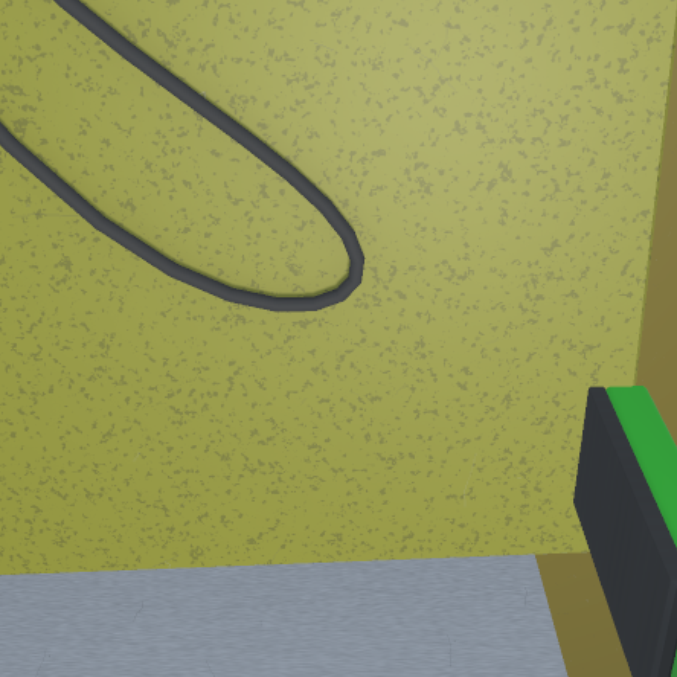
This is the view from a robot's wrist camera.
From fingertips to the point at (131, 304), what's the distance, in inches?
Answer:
13.3
